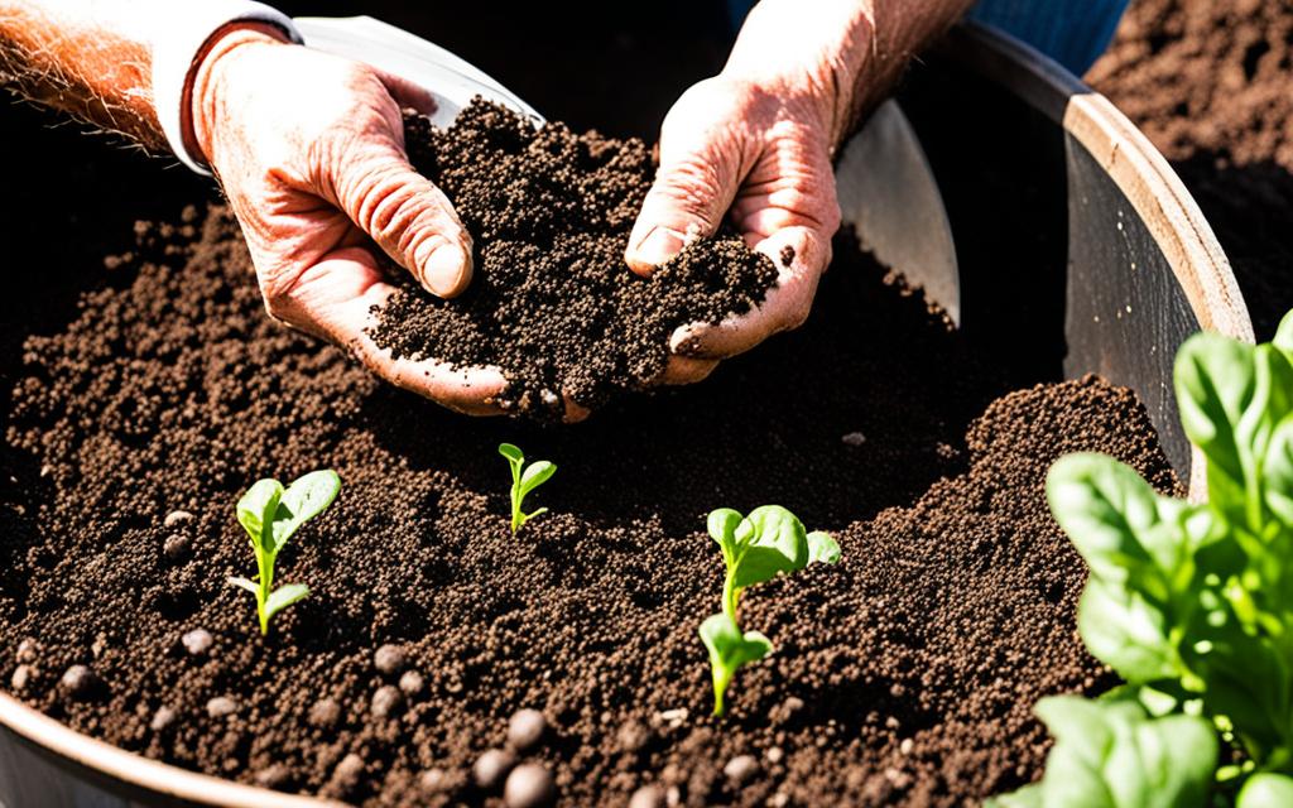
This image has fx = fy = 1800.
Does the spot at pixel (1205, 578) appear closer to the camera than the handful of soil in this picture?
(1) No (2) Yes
2
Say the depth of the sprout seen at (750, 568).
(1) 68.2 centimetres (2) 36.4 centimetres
1
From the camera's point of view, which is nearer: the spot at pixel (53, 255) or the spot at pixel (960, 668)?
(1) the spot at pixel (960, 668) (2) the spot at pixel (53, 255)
1
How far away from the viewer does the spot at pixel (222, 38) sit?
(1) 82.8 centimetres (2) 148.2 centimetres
1
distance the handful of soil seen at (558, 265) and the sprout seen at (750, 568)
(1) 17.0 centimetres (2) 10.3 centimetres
1
